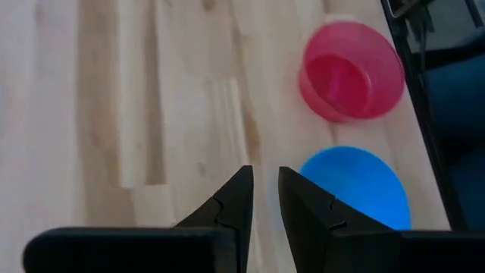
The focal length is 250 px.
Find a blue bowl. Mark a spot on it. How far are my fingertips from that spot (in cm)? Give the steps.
Where the fingertips would meet: pixel (267, 182), depth ≈ 11.0 cm
Blue bowl: pixel (356, 186), depth ≈ 27.6 cm
Forward = object depth - fingertip depth = 27.6 - 11.0 = 16.6 cm
Right of the fingertips ≈ 11.6 cm
Down from the fingertips ≈ 3.4 cm
Straight-line distance = √(forward² + right² + down²) = √(16.6² + 11.6² + 3.4²) = 20.5 cm
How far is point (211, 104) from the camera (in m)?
0.282
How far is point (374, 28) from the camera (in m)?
0.346
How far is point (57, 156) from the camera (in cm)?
24.4
